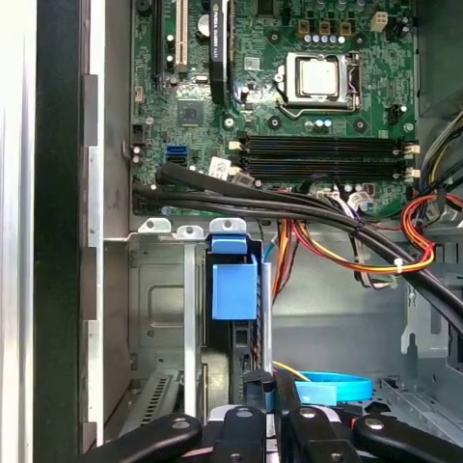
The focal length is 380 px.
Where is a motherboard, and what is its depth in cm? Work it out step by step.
Position in the image: (259, 94)
Opposite edges: (132, 107), (413, 107)
Size in the image = 413 - 132 = 281 px
Actual size: about 24.5 cm
Depth = focal length * actual size / size in the image = 380 * 24.5 / 281 = 33.1 cm
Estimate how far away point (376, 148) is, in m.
0.327
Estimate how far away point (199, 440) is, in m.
0.100
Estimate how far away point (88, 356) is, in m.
0.165
